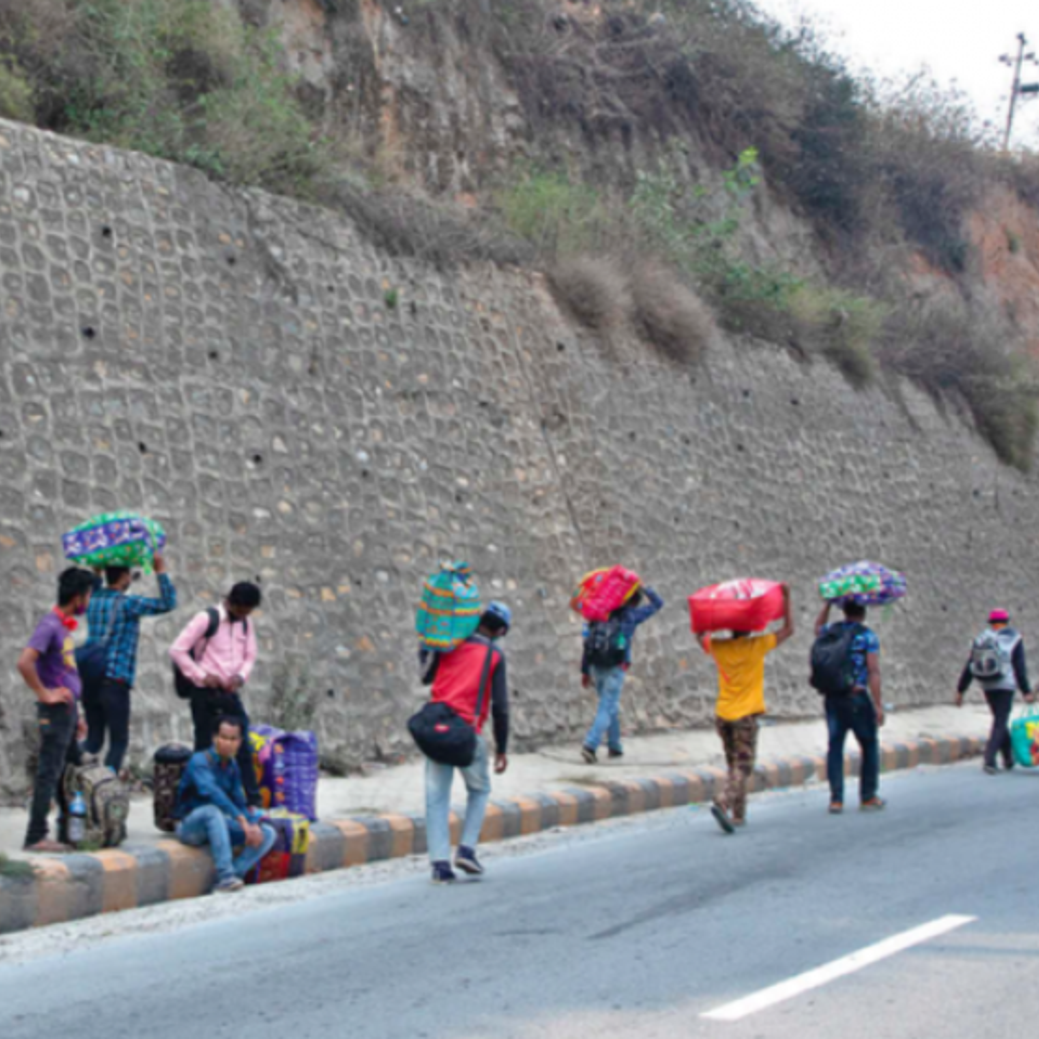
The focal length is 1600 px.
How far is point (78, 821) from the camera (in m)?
9.156
